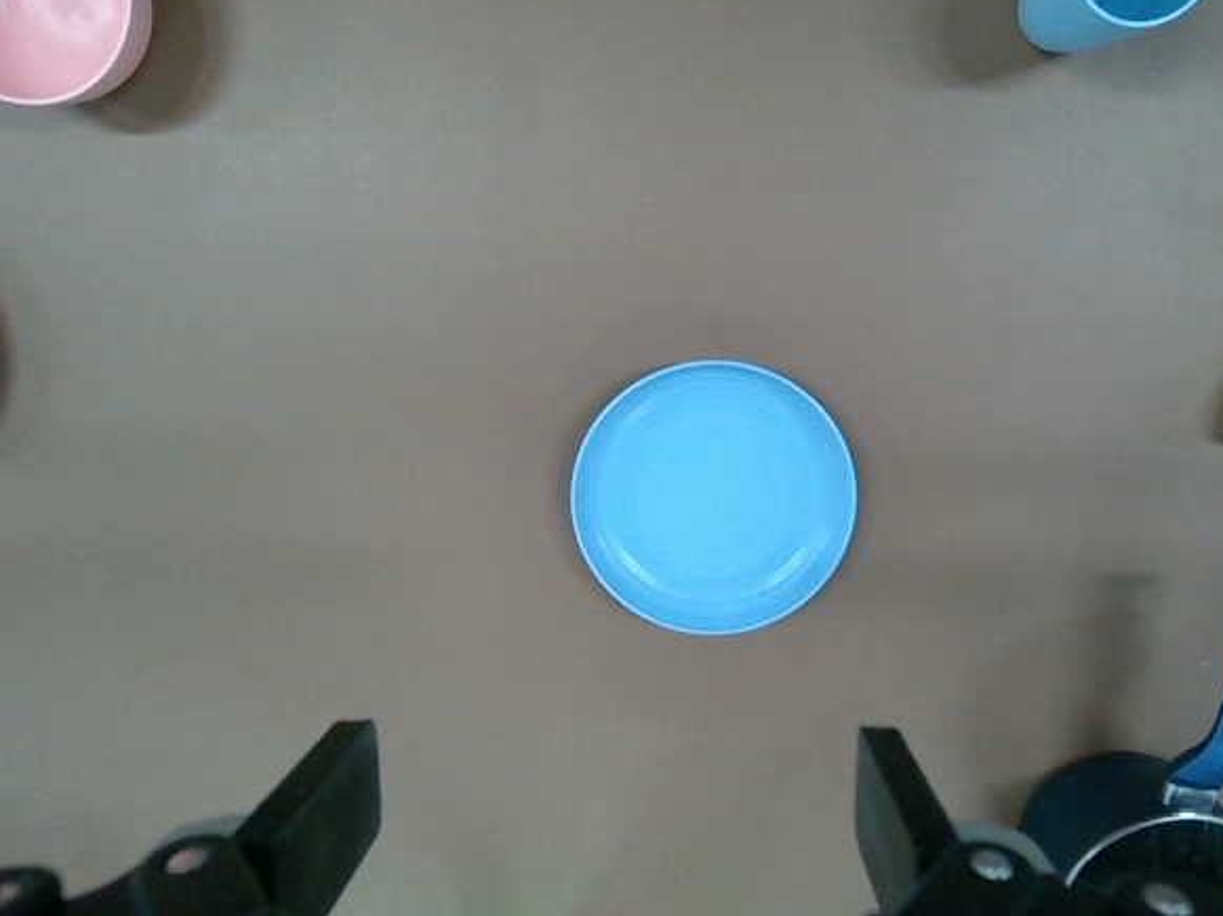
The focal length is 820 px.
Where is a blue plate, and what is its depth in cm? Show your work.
Location: (712, 487)
Edge pixels: (571, 496), (855, 496)
Apparent size = 855 − 571 = 284 px
Real size ≈ 20.0 cm
Depth = focal length × real size / apparent size = 820 × 20.0 / 284 = 57.7 cm
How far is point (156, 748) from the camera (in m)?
0.643
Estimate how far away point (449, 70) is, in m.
0.532
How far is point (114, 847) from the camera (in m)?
0.664
